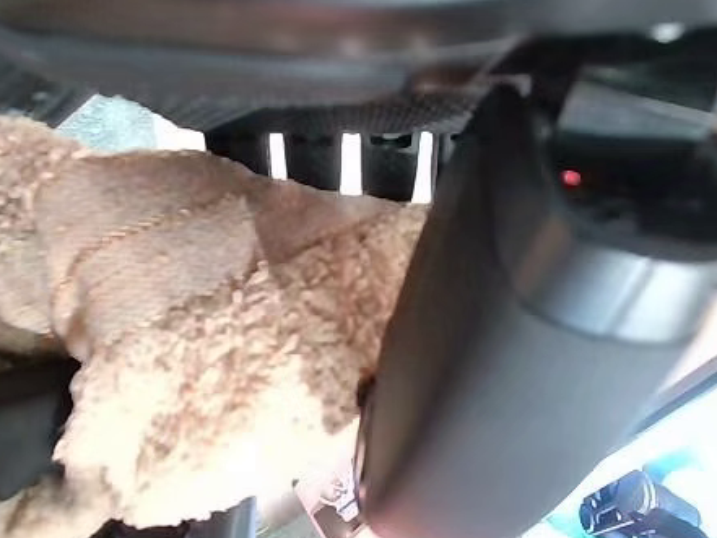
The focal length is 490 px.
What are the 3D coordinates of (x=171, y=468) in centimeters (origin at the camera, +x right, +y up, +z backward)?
(-3.6, -3.8, -9.5)

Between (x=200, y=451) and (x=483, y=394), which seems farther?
(x=200, y=451)

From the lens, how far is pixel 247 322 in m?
0.091

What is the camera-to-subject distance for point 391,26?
0.171 ft

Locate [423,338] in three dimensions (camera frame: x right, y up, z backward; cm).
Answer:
(1.0, -1.0, -7.3)

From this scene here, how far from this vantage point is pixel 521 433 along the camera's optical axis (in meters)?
0.070

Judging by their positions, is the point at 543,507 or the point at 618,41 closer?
the point at 618,41

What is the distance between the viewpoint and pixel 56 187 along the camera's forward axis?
10.2 cm

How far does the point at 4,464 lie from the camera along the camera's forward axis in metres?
0.104

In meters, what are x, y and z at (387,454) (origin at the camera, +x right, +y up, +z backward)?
(0.005, -0.032, -0.086)

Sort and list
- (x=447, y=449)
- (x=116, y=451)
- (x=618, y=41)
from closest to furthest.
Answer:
(x=618, y=41) → (x=447, y=449) → (x=116, y=451)

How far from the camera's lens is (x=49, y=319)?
4.15 inches

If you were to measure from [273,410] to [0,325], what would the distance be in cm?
6.7

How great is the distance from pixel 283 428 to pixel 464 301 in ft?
0.152

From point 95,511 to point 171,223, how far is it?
69 mm

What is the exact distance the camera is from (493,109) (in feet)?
0.194

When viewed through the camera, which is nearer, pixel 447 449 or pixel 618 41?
pixel 618 41

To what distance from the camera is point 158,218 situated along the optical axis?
0.314 feet

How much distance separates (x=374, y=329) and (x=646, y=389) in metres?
0.045

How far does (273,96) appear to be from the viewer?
0.064m

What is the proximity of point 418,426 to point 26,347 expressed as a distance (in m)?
0.092

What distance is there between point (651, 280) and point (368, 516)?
0.070m

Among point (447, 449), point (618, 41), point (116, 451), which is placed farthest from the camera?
point (116, 451)
